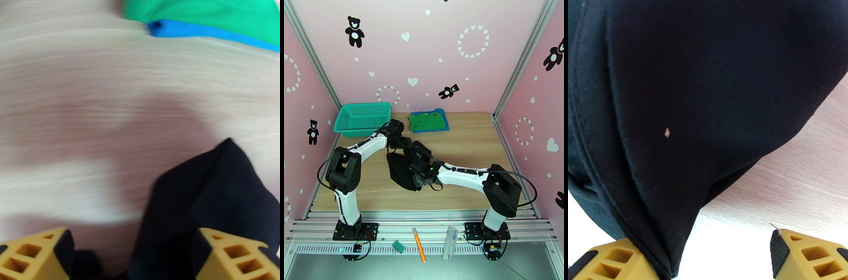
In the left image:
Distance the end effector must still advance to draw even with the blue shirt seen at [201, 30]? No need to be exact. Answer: approximately 0.13 meters
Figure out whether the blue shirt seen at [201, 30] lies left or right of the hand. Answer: right
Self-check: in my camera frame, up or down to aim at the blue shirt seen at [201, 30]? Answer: up
